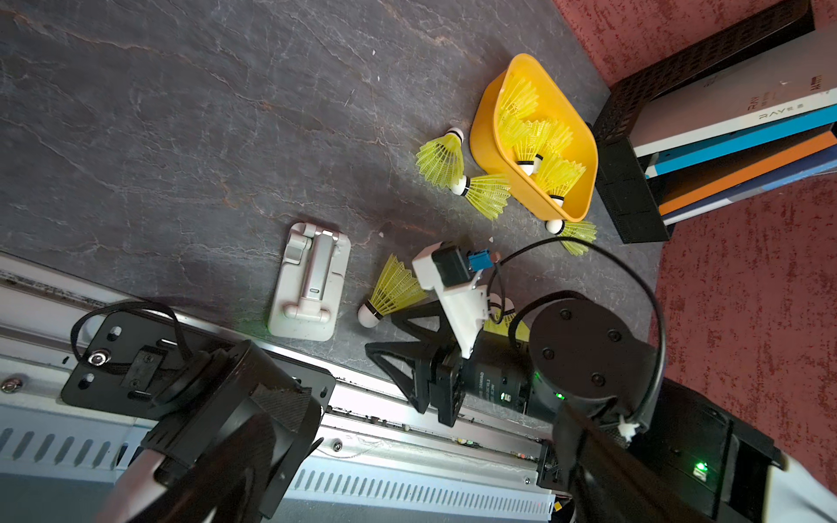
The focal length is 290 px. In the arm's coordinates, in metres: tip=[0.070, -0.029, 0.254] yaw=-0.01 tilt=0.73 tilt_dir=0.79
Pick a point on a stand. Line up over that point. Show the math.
Stand: at (310, 280)
Spot straight below the gripper: (291, 320)
Gap right in the picture: about 0.016 m
Gap up in the picture: about 0.037 m
Picture right, in the arm's axes = (cos(yaw), sin(yaw)) = (cos(-0.01), sin(-0.01)) = (1.000, -0.010)
Picture up, in the arm's axes = (-sin(yaw), cos(yaw)) = (0.010, 1.000)
Move = gap right * picture right + gap up * picture up = 0.016 * (1.000, -0.010) + 0.037 * (0.010, 1.000) = (0.016, 0.037) m
Target = tip + move = (0.070, -0.029) + (0.016, 0.037) = (0.086, 0.008) m
Distance to move = sqrt(0.016^2 + 0.037^2) = 0.040 m
Lined up before the move (within 0.02 m)? 0.040 >= 0.02, so no
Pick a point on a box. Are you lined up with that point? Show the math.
Box: at (487, 131)
Spot straight below the gripper: (291, 320)
Gap right in the picture: about 0.240 m
Gap up in the picture: about 0.221 m
Picture right, in the arm's axes = (cos(yaw), sin(yaw)) = (cos(-0.01), sin(-0.01)) = (1.000, -0.010)
Picture up, in the arm's axes = (-sin(yaw), cos(yaw)) = (0.010, 1.000)
Move = gap right * picture right + gap up * picture up = 0.240 * (1.000, -0.010) + 0.221 * (0.010, 1.000) = (0.242, 0.219) m
Target = tip + move = (0.070, -0.029) + (0.242, 0.219) = (0.312, 0.190) m
Distance to move = sqrt(0.242^2 + 0.219^2) = 0.326 m
Lined up (within 0.02 m)? 0.326 >= 0.02, so no
